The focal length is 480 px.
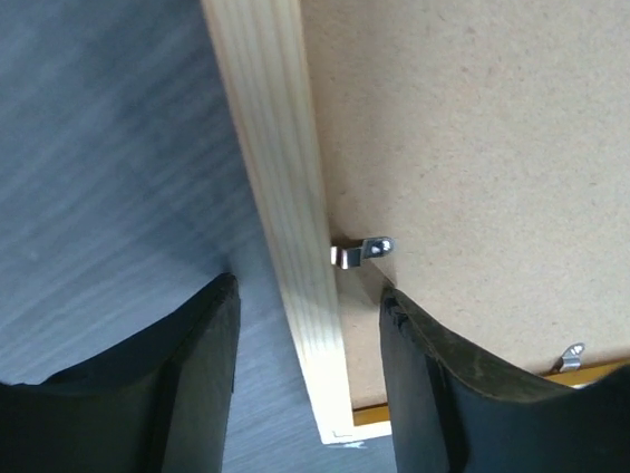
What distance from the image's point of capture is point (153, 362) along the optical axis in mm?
83

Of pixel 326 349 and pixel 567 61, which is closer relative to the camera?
pixel 567 61

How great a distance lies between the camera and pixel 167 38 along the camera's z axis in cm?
9.5

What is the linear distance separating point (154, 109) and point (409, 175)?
0.215 ft

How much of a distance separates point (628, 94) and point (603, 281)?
0.278ft

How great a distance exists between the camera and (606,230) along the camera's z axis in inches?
6.12

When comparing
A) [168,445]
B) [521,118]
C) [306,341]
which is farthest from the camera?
[306,341]

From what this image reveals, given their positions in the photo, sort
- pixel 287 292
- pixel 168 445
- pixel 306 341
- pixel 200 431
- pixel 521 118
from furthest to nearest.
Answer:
1. pixel 306 341
2. pixel 287 292
3. pixel 521 118
4. pixel 200 431
5. pixel 168 445

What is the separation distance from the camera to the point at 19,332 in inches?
6.08

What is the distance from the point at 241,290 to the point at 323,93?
7.3 cm

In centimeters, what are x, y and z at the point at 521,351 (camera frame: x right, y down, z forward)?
(9.0, 5.0, 20.7)

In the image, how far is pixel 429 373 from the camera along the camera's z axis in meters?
0.082

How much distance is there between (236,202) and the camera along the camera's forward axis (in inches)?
5.03

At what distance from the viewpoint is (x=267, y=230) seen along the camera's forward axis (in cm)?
12.6

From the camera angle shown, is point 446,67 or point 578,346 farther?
point 578,346

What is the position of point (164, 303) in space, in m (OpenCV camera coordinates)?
(-0.048, 0.021, 0.154)

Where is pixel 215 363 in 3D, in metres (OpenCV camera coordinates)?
(-0.023, 0.029, 0.111)

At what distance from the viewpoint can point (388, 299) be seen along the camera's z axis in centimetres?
12.6

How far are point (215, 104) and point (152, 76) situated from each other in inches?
0.56

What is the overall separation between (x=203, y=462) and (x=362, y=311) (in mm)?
83

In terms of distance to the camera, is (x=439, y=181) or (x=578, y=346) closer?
(x=439, y=181)

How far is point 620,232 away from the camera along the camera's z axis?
15.8 cm

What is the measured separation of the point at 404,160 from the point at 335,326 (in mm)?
65
